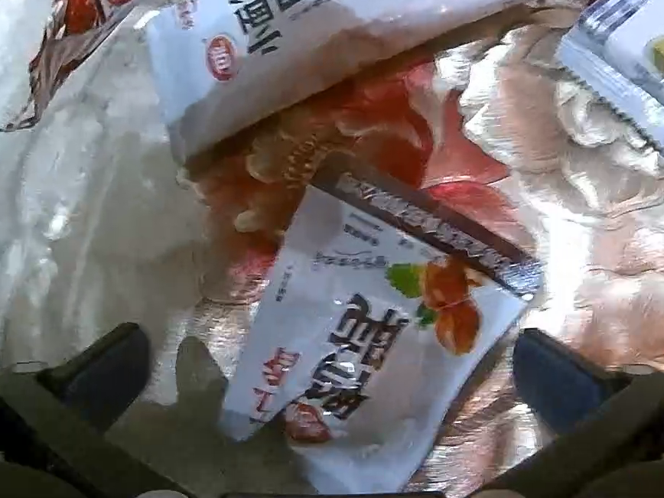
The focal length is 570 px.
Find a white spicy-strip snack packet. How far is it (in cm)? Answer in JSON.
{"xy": [388, 295], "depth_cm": 15.8}
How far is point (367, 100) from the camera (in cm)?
18.8
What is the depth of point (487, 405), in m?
0.142
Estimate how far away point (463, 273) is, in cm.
15.7
